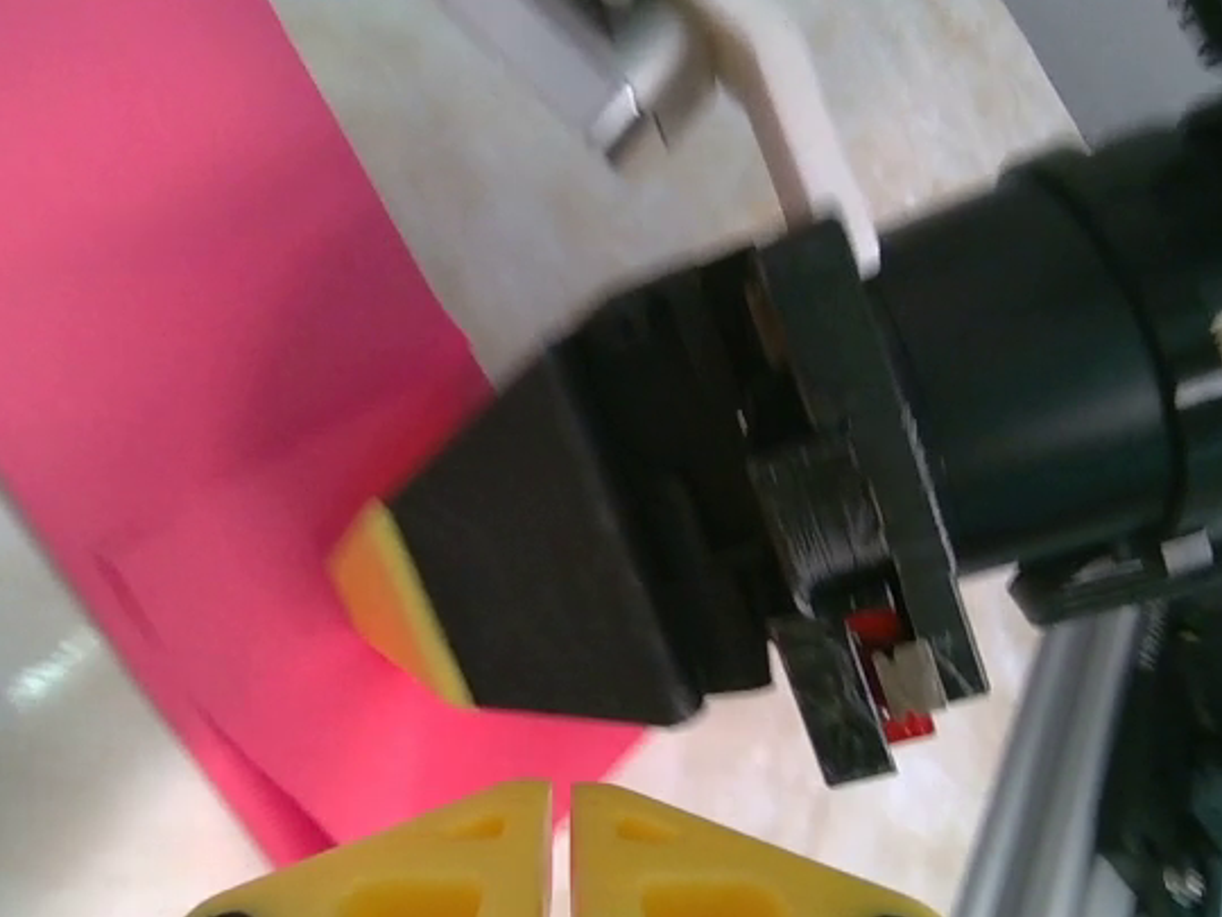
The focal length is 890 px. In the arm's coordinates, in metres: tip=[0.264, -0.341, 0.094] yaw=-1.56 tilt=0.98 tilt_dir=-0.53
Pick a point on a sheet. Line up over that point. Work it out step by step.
Sheet: pixel (118, 288)
Where the gripper would land: (283, 815)
Offset right in the image ≈ -0.041 m
Offset up in the image ≈ 0.089 m
Image right, in the arm's axes = (cos(yaw), sin(yaw)) = (cos(-1.56), sin(-1.56)) = (0.011, -1.000)
Image up, in the arm's axes = (-sin(yaw), cos(yaw)) = (1.000, 0.011)
Move = offset right · image right + offset up · image up = -0.041 · (0.011, -1.000) + 0.089 · (1.000, 0.011) = (0.089, 0.042) m
New position = tip + move = (0.264, -0.341) + (0.089, 0.042) = (0.353, -0.299) m
Length of the move = √(0.089² + 0.042²) = 0.098 m
Lined up already (within 0.02 m)? 0.098 ≥ 0.02, so no
